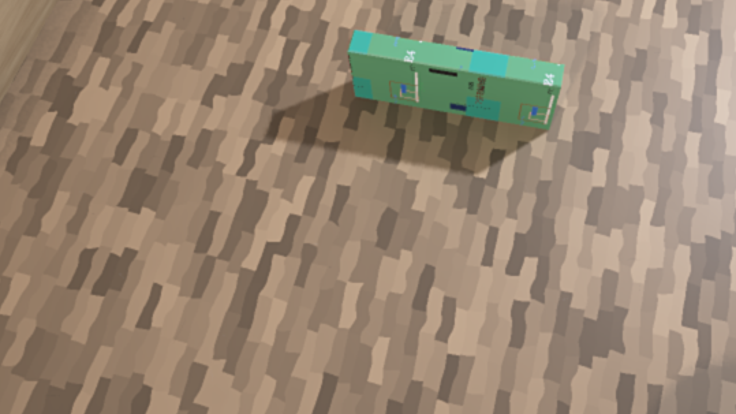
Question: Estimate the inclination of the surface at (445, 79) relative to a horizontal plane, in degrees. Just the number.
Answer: 90

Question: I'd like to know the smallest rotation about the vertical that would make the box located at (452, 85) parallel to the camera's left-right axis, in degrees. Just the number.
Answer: 14

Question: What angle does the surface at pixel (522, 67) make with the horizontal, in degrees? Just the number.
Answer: 0

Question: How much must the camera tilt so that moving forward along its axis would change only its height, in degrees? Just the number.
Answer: 24

